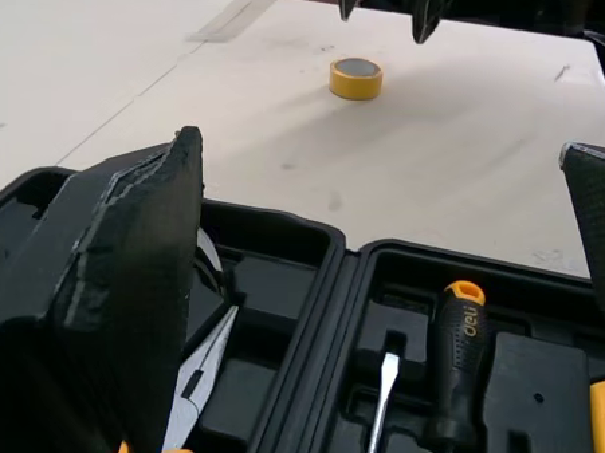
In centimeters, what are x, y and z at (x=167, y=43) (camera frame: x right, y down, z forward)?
(-13.7, -18.6, 54.2)

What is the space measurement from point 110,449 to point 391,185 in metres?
0.29

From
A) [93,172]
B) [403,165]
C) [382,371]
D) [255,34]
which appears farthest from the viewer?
[255,34]

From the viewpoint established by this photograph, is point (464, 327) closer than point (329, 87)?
Yes

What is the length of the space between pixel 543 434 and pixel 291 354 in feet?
0.33

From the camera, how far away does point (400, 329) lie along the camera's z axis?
22.9 cm

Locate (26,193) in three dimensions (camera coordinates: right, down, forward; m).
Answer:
(-0.147, -0.018, 0.295)

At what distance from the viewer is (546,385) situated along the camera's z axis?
0.680ft

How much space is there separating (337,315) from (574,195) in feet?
0.48

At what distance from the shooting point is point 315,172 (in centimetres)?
35.9

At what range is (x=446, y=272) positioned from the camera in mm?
253

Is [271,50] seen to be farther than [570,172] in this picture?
Yes

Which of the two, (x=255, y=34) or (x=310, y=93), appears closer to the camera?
(x=310, y=93)

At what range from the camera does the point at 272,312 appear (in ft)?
0.76

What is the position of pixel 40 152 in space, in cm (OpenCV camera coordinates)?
(-17.7, -5.1, 37.2)

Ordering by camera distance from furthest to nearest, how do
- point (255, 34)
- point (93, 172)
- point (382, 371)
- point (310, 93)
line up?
point (255, 34) → point (310, 93) → point (382, 371) → point (93, 172)

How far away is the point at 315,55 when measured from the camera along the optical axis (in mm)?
528

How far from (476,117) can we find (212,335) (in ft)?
1.01

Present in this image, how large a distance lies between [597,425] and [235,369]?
0.14 meters

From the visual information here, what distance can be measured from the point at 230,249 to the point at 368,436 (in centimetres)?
12.0

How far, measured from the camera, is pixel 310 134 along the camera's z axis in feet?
1.31

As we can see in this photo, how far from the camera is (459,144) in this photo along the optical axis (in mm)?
394

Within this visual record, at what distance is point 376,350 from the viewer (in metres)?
0.22
